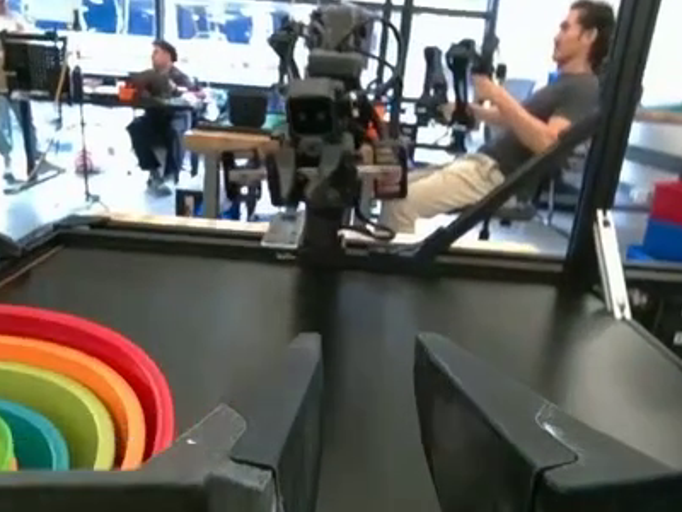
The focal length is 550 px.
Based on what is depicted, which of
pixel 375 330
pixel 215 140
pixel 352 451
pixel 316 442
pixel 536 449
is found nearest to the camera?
pixel 536 449

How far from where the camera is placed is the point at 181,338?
0.529m

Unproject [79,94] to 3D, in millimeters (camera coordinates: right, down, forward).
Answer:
(-1833, -1128, 3782)

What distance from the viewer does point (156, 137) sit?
3731 millimetres

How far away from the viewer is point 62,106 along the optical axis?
3.838m

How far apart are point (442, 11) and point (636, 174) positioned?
6.195ft

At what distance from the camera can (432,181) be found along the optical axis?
2.304m

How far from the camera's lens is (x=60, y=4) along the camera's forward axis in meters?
3.815

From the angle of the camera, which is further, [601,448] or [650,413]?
[650,413]

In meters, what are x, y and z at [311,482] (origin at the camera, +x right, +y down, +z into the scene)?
(-0.005, 0.036, 0.087)

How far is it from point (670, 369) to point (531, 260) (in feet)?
0.956

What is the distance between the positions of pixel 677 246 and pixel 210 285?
3.839m

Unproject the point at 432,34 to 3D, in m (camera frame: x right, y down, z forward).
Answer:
(0.654, -1.596, 4.035)

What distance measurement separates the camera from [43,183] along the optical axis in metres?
3.947

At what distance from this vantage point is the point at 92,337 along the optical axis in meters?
0.298

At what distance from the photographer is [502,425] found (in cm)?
6.9

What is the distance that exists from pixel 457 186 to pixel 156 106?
2.296 meters

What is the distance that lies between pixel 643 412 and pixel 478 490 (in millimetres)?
492

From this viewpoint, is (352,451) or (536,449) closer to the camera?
(536,449)

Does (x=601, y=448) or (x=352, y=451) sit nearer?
(x=601, y=448)

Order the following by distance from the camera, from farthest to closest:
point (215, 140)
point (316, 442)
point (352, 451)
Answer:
point (215, 140)
point (352, 451)
point (316, 442)

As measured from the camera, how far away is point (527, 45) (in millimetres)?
3948

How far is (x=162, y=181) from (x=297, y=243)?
334.4 centimetres
